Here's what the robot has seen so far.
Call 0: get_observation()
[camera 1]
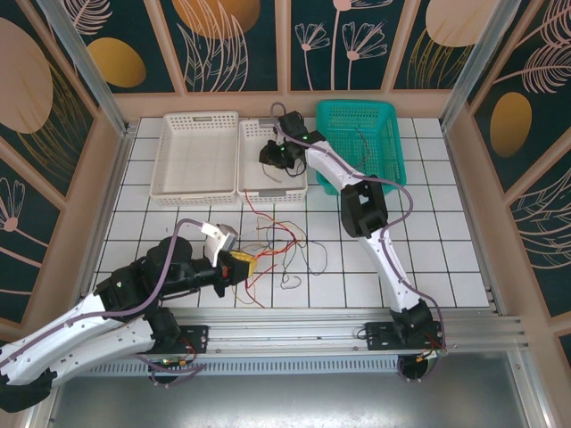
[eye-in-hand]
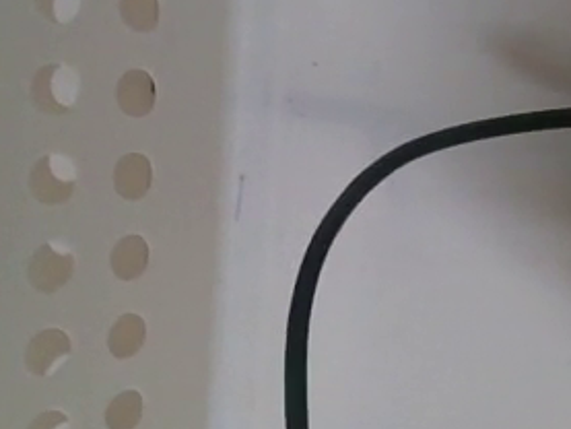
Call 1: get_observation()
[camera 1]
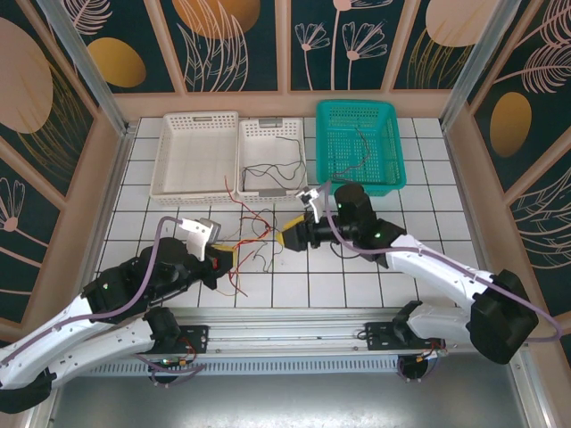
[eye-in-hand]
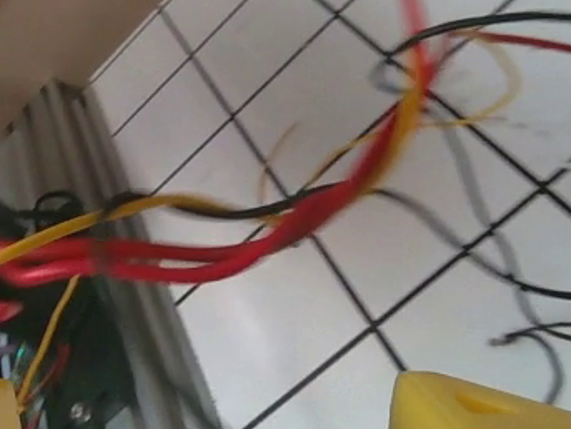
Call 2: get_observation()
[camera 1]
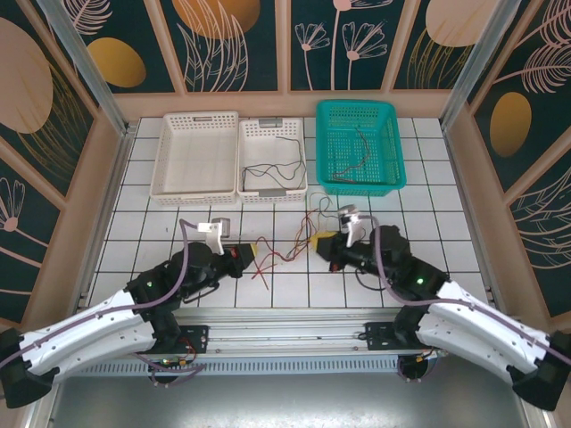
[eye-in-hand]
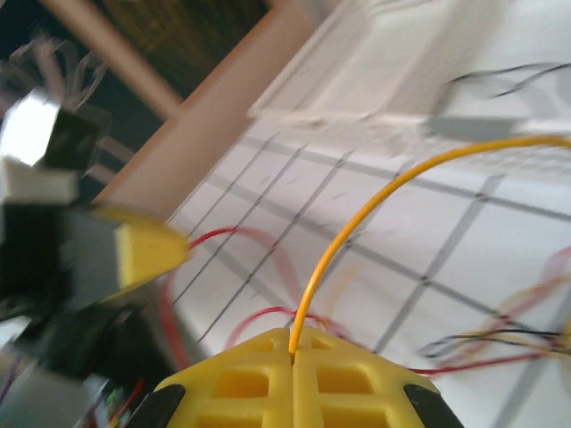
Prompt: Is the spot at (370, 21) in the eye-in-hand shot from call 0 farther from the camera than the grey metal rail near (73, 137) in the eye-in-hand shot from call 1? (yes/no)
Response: No.

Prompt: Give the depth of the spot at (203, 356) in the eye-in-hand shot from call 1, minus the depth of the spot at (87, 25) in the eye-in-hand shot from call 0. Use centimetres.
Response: 24.6 cm.

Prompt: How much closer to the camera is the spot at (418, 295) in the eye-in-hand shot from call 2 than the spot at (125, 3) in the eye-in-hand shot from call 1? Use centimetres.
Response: 35.0 cm.

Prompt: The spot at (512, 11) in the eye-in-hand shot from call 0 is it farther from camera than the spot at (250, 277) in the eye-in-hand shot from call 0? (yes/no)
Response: No.

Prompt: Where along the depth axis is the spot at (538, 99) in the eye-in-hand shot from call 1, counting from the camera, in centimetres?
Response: 33.4 cm.

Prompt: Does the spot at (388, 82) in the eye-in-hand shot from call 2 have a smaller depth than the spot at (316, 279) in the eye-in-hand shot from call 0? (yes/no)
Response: No.

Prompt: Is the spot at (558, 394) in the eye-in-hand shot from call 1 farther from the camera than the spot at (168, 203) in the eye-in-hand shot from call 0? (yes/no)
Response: Yes.

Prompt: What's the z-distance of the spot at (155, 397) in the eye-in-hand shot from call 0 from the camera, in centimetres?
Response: 16.1 cm.

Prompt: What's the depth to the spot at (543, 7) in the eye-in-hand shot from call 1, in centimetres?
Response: 35.5 cm.

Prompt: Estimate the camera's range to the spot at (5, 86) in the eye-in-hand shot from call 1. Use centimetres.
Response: 66.6 cm.

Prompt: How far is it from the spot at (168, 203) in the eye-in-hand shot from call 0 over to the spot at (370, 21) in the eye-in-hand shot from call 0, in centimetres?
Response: 5.2 cm.

